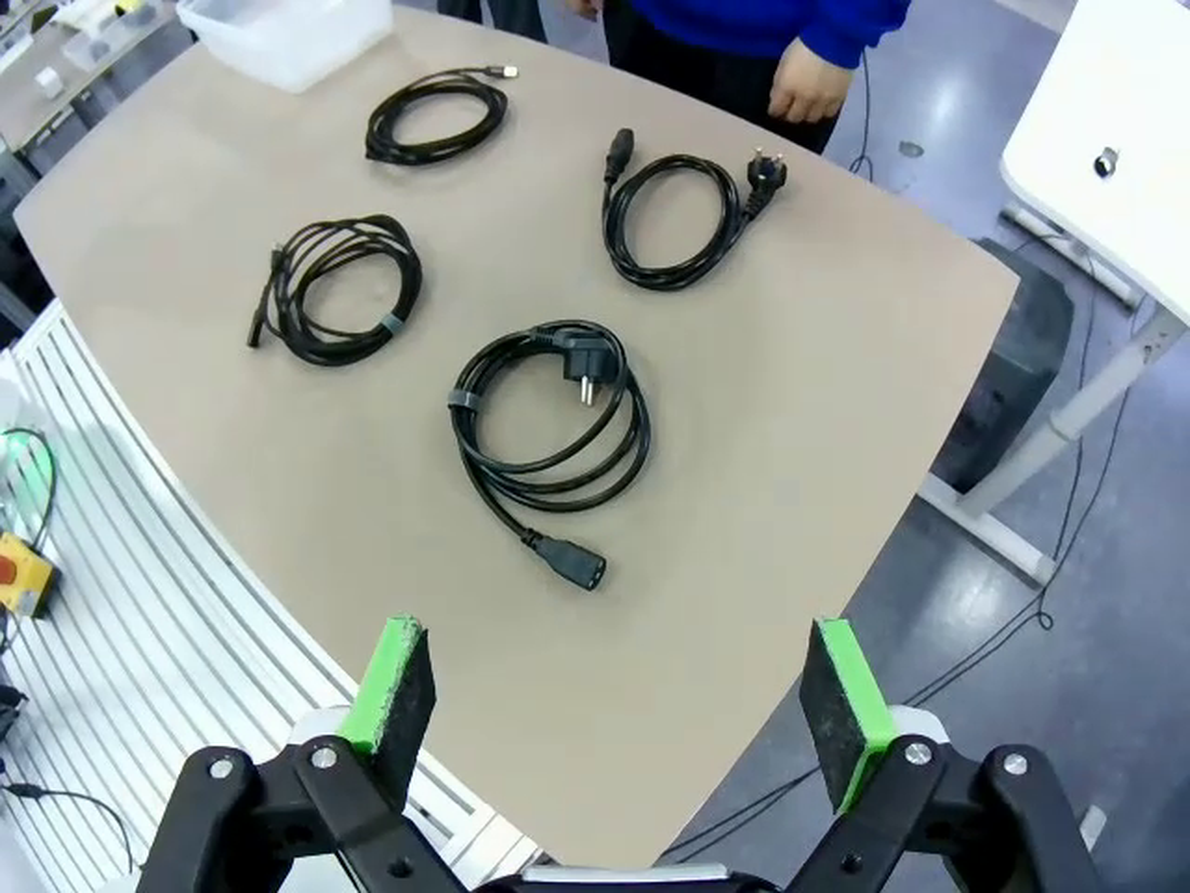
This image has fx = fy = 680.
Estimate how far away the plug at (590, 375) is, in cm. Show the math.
Physical size ≈ 4.3 cm
Edges: (586, 338), (594, 399)
Apparent size = sqrt((594 - 586)^2 + (399 - 338)^2) = 62 px
Distance = focal length * physical size / apparent size = 680 * 4.3 / 62 = 47.2 cm
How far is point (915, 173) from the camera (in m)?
1.748
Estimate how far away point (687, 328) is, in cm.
50.5
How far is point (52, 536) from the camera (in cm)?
64.4
